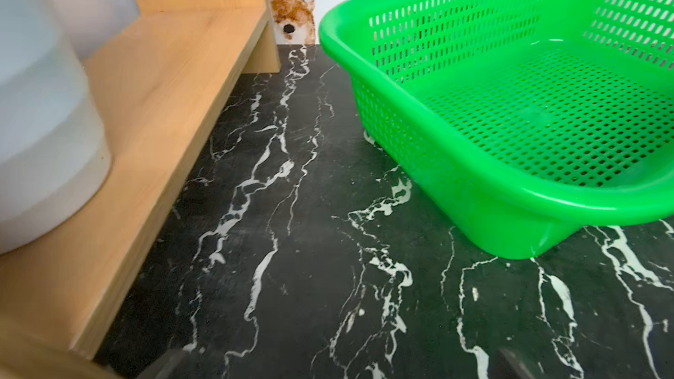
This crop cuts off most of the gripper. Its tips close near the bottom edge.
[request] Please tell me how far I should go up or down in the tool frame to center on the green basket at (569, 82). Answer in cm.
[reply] Up: 2.7 centimetres.
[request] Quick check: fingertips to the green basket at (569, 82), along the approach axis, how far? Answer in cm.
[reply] 30.0 centimetres.
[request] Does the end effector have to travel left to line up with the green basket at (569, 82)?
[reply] Nope.
